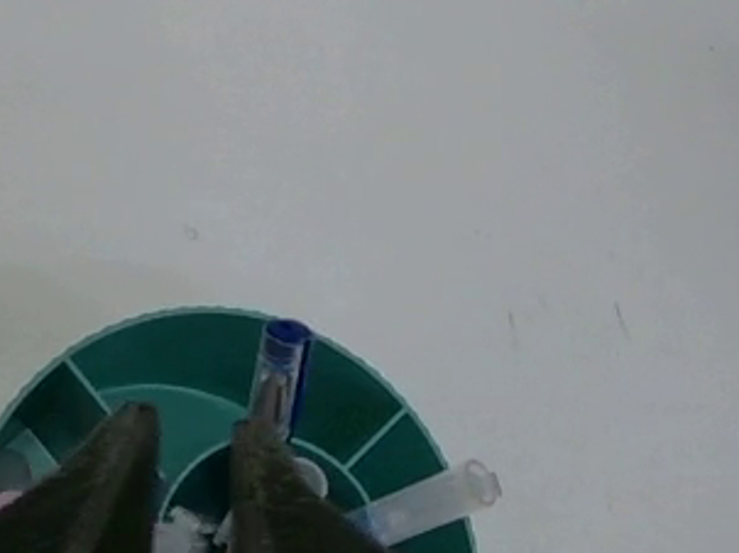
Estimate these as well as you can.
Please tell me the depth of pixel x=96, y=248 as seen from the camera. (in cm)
About 36.5 cm.
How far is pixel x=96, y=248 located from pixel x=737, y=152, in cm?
Approximately 37.6 cm.
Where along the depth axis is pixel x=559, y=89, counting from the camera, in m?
Pixel x=559, y=89 sits about 0.525 m away.
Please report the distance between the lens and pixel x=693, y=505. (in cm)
Estimated at 45.7 cm.
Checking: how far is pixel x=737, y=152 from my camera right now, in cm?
It's roughly 57.2 cm from the lens.
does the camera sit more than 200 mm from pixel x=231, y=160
Yes
